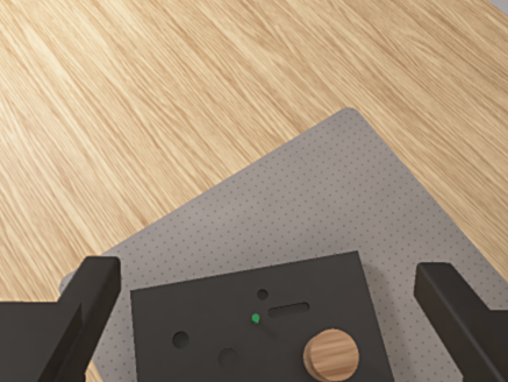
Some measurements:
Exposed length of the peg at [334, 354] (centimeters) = 4.4
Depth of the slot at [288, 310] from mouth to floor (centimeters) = 0.5
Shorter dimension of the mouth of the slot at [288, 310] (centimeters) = 0.9
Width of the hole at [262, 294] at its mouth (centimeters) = 1.0
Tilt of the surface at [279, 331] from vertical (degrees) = 90
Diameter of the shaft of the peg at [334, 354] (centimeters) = 3.8
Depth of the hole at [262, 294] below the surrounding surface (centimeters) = 0.6
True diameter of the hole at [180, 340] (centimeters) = 1.5
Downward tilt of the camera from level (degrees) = 69
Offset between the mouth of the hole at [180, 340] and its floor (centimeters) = 0.7
